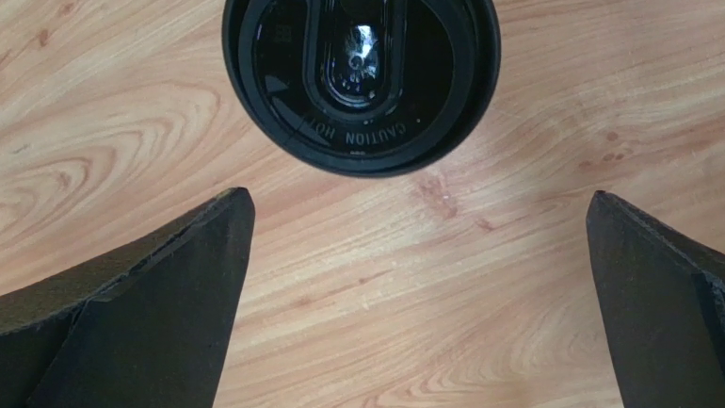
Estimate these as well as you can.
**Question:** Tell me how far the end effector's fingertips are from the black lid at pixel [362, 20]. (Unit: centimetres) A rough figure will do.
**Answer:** 6

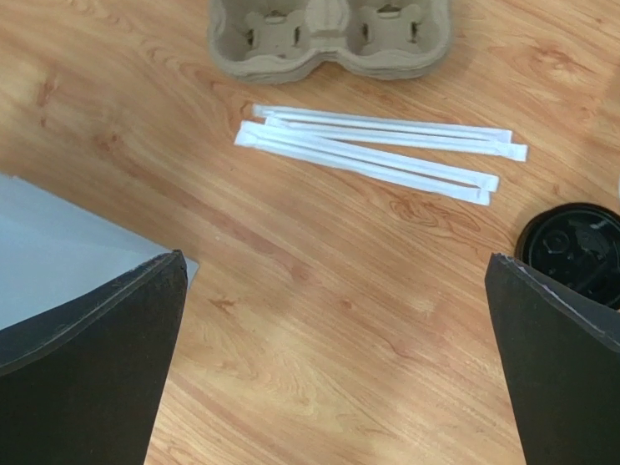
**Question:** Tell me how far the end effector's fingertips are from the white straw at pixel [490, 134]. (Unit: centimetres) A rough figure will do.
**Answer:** 38

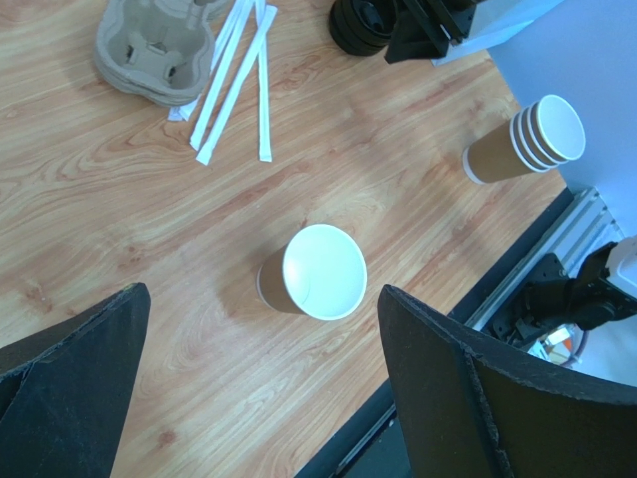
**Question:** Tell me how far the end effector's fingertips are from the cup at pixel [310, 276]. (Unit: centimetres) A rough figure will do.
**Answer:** 32

